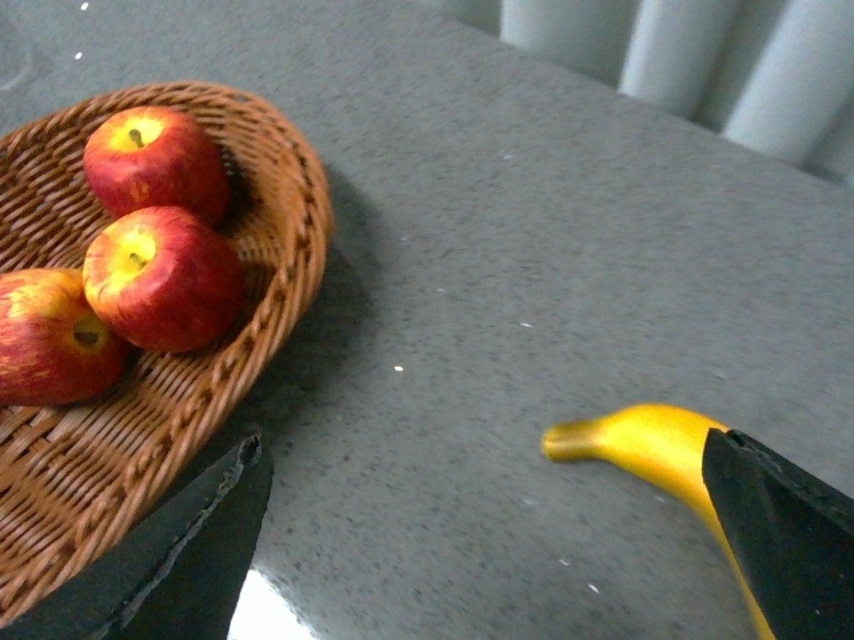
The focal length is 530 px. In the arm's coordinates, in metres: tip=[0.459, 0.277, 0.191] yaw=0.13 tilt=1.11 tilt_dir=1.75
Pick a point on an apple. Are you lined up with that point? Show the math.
Apple: pixel (150, 156)
Spot straight below the gripper: (481, 577)
Offset right in the picture: about -0.165 m
Offset up in the picture: about 0.193 m
Picture right, in the arm's axes = (cos(yaw), sin(yaw)) = (cos(0.13), sin(0.13)) = (0.992, 0.130)
Picture up, in the arm's axes = (-sin(yaw), cos(yaw)) = (-0.130, 0.992)
Move = offset right * picture right + offset up * picture up = -0.165 * (0.992, 0.130) + 0.193 * (-0.130, 0.992) = (-0.189, 0.170) m
New position = tip + move = (0.459, 0.277) + (-0.189, 0.170) = (0.270, 0.447) m
Distance to move = sqrt((-0.189)^2 + 0.170^2) = 0.254 m
Lined up (within 0.02 m)? 0.254 >= 0.02, so no
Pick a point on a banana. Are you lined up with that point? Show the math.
Banana: pixel (657, 440)
Spot straight below the gripper: (481, 577)
Offset right in the picture: about 0.077 m
Offset up in the picture: about 0.047 m
Picture right, in the arm's axes = (cos(yaw), sin(yaw)) = (cos(0.13), sin(0.13)) = (0.992, 0.130)
Picture up, in the arm's axes = (-sin(yaw), cos(yaw)) = (-0.130, 0.992)
Move = offset right * picture right + offset up * picture up = 0.077 * (0.992, 0.130) + 0.047 * (-0.130, 0.992) = (0.070, 0.057) m
New position = tip + move = (0.459, 0.277) + (0.070, 0.057) = (0.529, 0.334) m
Distance to move = sqrt(0.070^2 + 0.057^2) = 0.090 m
Lined up (within 0.02 m)? 0.090 >= 0.02, so no
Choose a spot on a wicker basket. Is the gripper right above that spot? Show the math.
Wicker basket: pixel (84, 466)
Spot straight below the gripper: (481, 577)
Offset right in the picture: about -0.198 m
Offset up in the picture: about 0.050 m
Picture right, in the arm's axes = (cos(yaw), sin(yaw)) = (cos(0.13), sin(0.13)) = (0.992, 0.130)
Picture up, in the arm's axes = (-sin(yaw), cos(yaw)) = (-0.130, 0.992)
Move = offset right * picture right + offset up * picture up = -0.198 * (0.992, 0.130) + 0.050 * (-0.130, 0.992) = (-0.203, 0.024) m
New position = tip + move = (0.459, 0.277) + (-0.203, 0.024) = (0.256, 0.301) m
Distance to move = sqrt((-0.203)^2 + 0.024^2) = 0.204 m
Lined up (within 0.02 m)? 0.204 >= 0.02, so no
